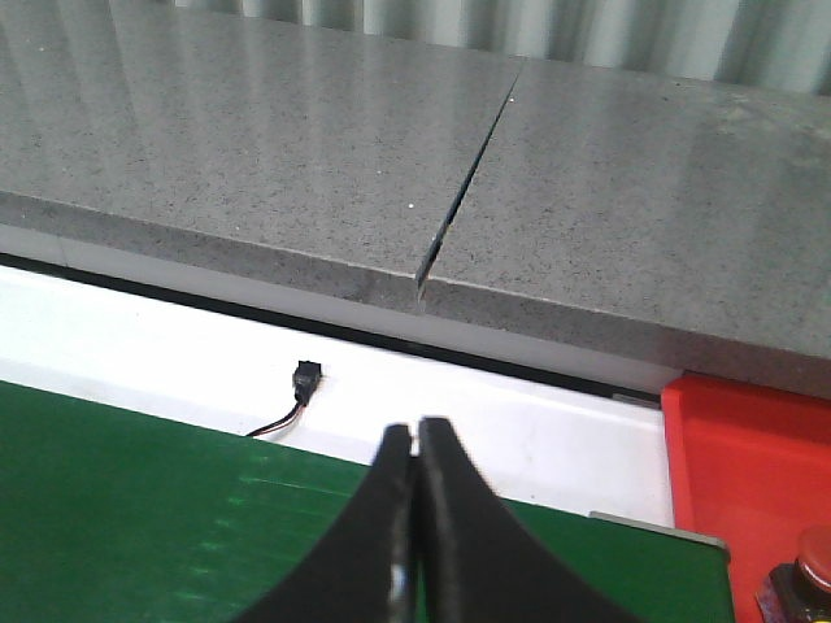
the 3d offset from hand to the red button in hand frame
8.9 inches to the right, 7.4 inches down and 7.8 inches forward to get there.
